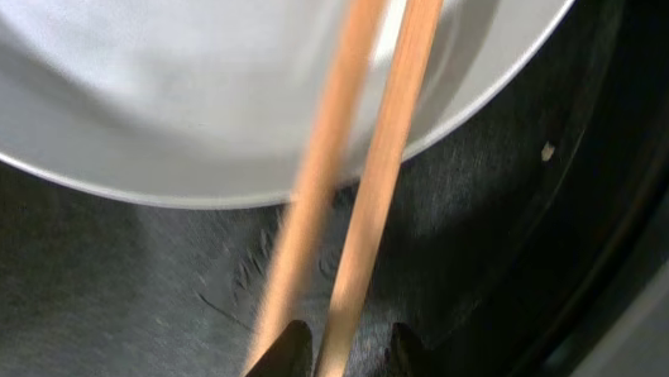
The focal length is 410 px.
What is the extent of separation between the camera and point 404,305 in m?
0.135

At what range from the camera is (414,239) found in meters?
0.130

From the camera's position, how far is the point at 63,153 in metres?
0.100

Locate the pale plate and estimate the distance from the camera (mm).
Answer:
(135, 80), 116 mm

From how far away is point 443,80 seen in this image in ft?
0.355

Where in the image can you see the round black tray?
[135, 296]

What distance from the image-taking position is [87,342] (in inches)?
5.23

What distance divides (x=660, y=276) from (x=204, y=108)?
0.128 metres

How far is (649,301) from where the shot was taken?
98mm

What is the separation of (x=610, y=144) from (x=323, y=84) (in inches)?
3.51

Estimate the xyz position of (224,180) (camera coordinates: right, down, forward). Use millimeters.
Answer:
(-28, -2, 107)

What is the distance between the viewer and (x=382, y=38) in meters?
0.114

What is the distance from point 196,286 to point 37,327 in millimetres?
52

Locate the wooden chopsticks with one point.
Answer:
(381, 156)

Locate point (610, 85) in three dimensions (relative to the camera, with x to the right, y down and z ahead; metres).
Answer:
(0.083, -0.031, 0.120)

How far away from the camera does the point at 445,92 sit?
4.16 inches

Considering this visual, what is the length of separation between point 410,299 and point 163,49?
10.6 centimetres
